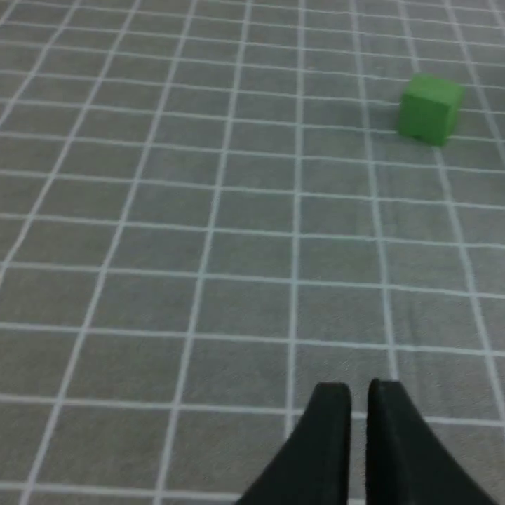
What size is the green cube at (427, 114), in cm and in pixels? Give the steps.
True size ≈ 4.2 cm
Endpoints: (421, 141), (436, 78)
Size in the image = √((436 − 421)² + (141 − 78)²) = 65 px
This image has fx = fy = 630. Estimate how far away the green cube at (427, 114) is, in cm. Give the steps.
Depth = focal length × true size / size in the image = 630 × 4.2 / 65 = 40.7 cm
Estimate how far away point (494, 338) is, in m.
0.310
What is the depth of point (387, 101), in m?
0.462
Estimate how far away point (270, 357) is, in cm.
28.5
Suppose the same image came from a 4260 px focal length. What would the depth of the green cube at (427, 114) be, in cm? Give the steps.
Depth = focal length × true size / size in the image = 4260 × 4.2 / 65 = 275.3 cm
